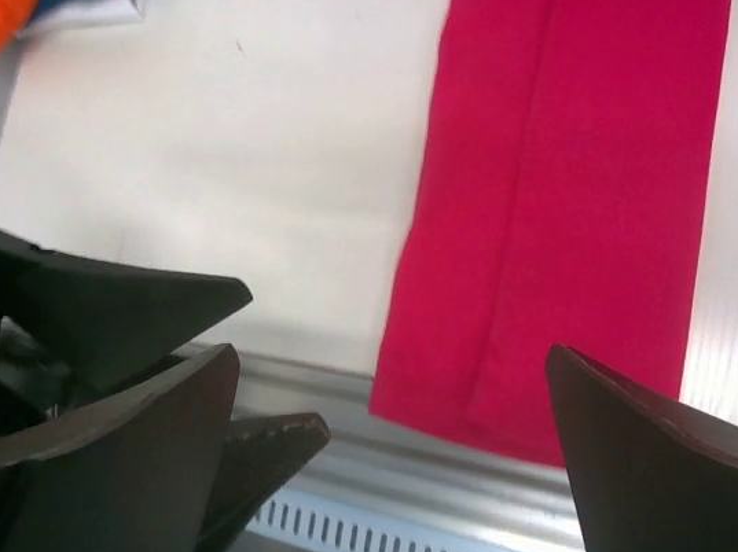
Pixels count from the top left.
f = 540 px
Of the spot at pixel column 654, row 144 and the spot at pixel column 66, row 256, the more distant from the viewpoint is the spot at pixel column 654, row 144.
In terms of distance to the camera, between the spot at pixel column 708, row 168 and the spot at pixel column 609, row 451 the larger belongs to the spot at pixel column 708, row 168.
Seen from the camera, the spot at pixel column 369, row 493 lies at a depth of thirty-eight centimetres.
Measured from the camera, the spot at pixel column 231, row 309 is twenty-five centimetres away.
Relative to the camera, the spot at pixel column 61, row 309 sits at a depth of twenty-one centimetres.
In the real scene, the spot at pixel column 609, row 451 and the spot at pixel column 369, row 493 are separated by thirty centimetres, point to point.
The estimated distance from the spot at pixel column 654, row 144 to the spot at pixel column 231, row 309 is thirty centimetres.
